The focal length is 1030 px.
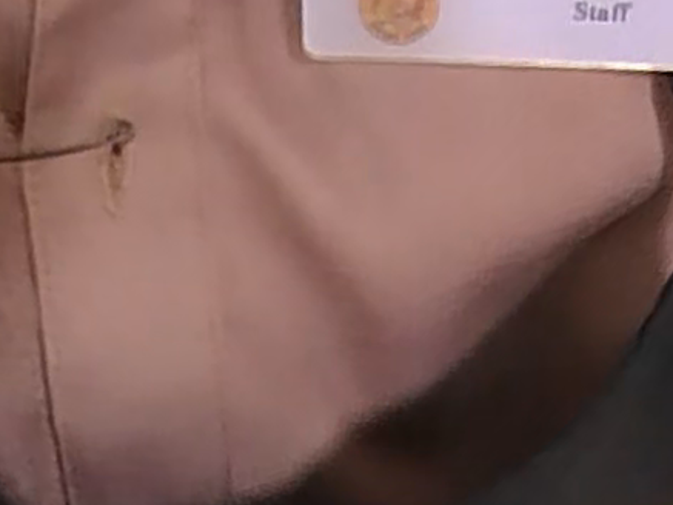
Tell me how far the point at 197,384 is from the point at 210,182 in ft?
0.116

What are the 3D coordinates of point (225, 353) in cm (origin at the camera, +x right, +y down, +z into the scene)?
(-1.9, 1.8, 18.3)

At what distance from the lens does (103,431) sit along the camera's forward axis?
0.183 m

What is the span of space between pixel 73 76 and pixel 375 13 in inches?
1.97

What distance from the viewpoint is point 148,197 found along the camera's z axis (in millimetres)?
178

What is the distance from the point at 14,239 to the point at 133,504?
0.169 ft

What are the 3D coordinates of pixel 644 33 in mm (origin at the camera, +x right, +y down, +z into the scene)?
(52, -37, 170)

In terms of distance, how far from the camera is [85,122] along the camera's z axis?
17.3 cm

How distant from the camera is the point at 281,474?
192 mm

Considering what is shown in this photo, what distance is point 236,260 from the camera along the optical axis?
0.600ft

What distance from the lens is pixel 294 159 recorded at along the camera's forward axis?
17.7 cm

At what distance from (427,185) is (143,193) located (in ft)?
0.158

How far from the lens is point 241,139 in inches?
6.91

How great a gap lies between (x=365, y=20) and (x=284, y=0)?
0.65 inches

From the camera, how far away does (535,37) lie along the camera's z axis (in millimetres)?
171

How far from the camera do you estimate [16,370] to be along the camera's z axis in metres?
0.183

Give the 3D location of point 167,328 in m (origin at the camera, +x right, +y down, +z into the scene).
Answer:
(-0.029, 0.013, 0.180)
